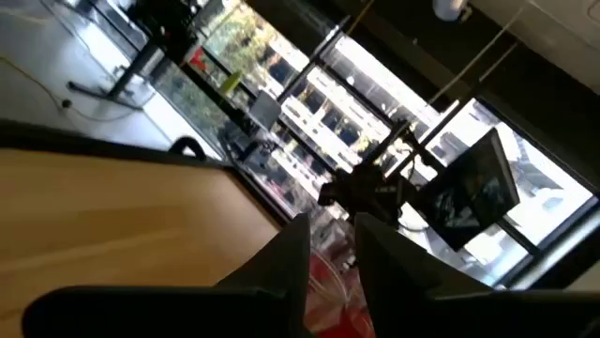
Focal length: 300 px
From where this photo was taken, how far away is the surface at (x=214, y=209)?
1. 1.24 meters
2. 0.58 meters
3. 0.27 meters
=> 2.
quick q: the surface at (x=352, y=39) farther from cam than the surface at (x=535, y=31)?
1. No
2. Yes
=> 2.
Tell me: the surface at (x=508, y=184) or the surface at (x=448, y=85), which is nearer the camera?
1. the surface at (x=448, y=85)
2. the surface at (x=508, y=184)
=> 2.
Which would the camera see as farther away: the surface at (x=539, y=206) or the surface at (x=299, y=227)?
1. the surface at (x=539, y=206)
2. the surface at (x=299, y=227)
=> 1.
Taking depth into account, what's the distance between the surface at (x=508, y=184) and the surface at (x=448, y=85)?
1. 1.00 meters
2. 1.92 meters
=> 2.
